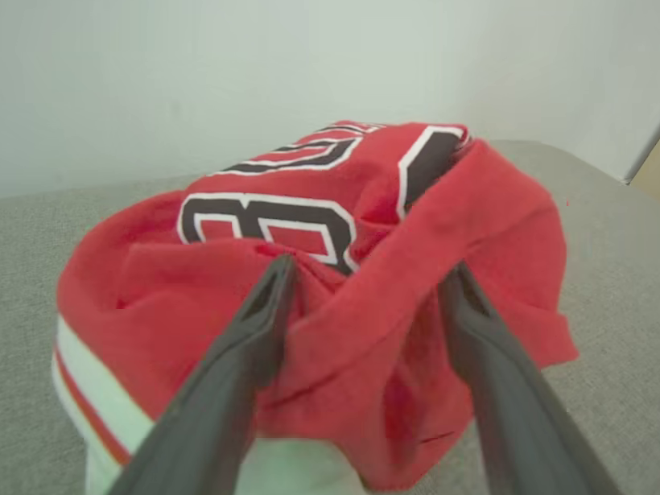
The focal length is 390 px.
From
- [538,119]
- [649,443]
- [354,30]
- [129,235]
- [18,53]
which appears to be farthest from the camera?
[538,119]

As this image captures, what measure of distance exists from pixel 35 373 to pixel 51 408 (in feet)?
0.065

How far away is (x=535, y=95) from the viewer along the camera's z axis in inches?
27.48

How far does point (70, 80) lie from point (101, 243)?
331 mm

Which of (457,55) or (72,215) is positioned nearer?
(72,215)

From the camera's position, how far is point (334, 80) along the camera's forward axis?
50.4cm

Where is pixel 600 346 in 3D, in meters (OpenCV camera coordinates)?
(0.180, 0.066, 0.242)

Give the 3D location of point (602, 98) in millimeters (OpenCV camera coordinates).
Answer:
(596, -327, 801)

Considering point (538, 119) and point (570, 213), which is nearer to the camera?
point (570, 213)

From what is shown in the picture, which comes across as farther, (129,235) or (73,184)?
(73,184)

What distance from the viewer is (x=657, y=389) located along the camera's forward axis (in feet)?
0.732

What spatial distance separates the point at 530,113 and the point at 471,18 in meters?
0.263

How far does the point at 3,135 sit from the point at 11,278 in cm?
25.4

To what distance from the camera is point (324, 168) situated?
127 mm

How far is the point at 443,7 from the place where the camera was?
51.3 cm

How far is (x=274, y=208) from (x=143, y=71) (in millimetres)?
363

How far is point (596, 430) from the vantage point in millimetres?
192

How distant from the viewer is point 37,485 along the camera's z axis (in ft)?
0.448

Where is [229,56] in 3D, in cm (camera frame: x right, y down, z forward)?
(-10.7, -20.7, 43.4)

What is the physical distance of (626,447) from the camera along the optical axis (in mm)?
188

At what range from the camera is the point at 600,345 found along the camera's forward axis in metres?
0.242

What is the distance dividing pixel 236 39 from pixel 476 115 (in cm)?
41.8

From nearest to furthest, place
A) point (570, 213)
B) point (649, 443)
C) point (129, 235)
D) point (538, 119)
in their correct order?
point (129, 235) → point (649, 443) → point (570, 213) → point (538, 119)
